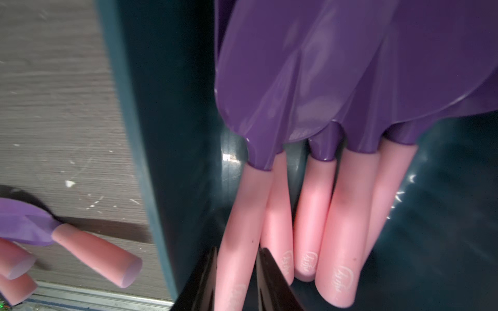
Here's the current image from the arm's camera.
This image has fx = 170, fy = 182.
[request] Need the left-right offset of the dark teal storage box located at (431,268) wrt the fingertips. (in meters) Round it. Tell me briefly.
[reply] It comes to 0.12 meters right.
